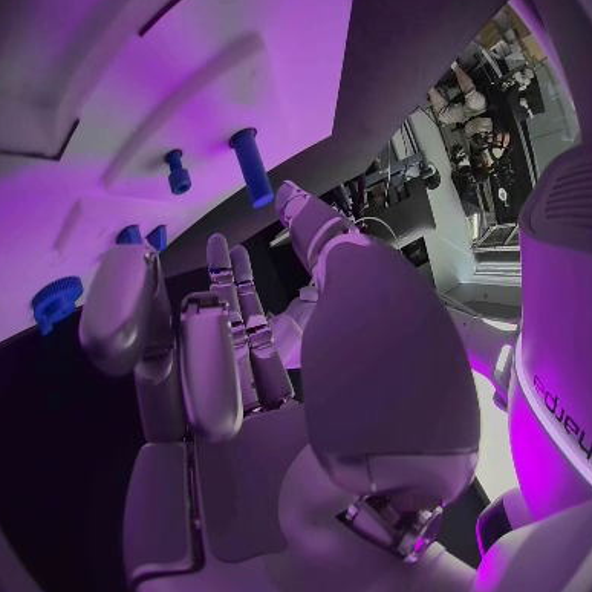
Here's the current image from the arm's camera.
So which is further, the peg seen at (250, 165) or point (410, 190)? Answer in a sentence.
Between the peg seen at (250, 165) and point (410, 190), the greater distance from the camera belongs to point (410, 190).
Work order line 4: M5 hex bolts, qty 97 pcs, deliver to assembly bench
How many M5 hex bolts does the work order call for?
97 pcs
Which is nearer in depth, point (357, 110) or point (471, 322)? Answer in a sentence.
Comparing point (357, 110) and point (471, 322), the smaller distance from the camera belongs to point (357, 110).
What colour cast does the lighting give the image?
Strong purple/magenta
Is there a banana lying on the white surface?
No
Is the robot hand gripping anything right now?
Doesn't look like it, the hand seems empty
